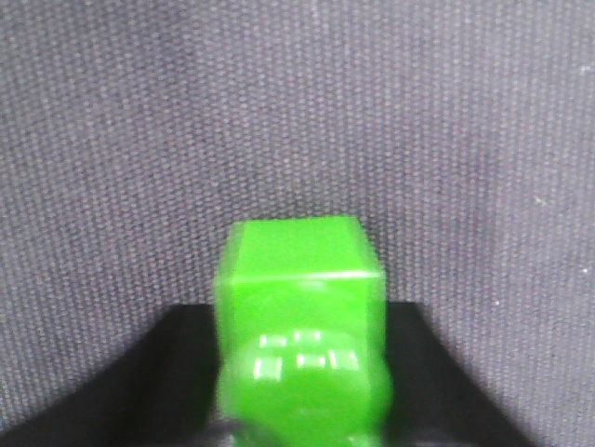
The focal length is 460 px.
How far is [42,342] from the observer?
129 mm

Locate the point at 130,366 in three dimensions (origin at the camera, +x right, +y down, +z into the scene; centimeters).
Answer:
(-2.7, 2.8, 8.0)

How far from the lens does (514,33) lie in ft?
0.345

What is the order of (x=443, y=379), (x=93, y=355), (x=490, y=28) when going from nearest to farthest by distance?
(x=443, y=379) → (x=490, y=28) → (x=93, y=355)

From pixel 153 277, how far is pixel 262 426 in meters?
0.052

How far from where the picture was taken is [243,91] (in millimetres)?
109

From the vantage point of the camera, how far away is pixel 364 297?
86 millimetres

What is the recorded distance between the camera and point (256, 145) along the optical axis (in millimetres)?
112

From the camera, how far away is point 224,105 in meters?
0.110

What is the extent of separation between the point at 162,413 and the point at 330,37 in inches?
3.27

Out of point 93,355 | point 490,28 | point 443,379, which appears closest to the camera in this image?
point 443,379

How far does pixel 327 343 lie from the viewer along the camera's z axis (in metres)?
0.085

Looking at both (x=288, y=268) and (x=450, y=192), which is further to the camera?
(x=450, y=192)

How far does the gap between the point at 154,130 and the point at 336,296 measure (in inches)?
2.35

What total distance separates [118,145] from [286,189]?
0.042 m

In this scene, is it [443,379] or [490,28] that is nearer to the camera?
[443,379]

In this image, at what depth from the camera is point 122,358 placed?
0.081m

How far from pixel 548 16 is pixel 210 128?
8.2 cm

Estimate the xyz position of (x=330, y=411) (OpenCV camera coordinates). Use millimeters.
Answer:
(8, 38, 85)

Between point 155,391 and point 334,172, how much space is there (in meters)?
0.063

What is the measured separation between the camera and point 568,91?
0.357 ft

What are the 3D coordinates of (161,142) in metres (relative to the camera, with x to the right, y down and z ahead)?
(-0.030, -0.015, 0.112)

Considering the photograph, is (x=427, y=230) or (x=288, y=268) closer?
(x=288, y=268)
